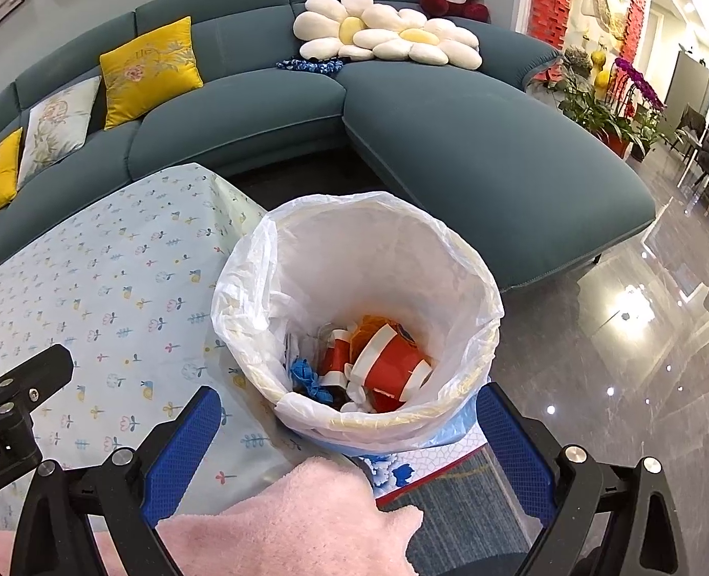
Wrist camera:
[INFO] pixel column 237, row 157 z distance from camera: 0.855 metres.
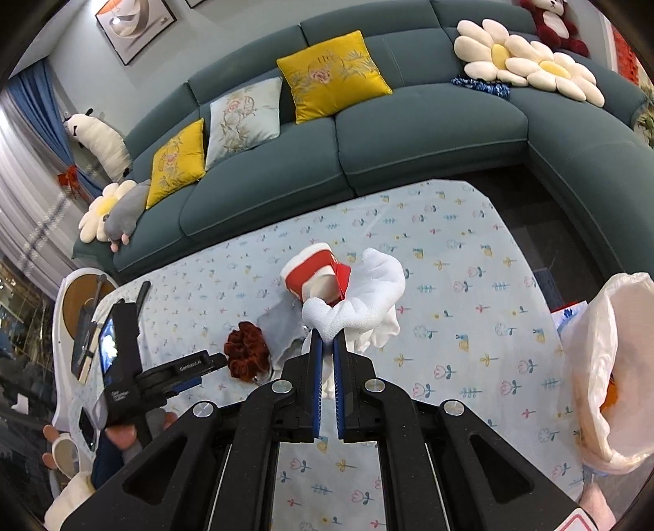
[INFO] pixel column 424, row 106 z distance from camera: 0.686 metres.
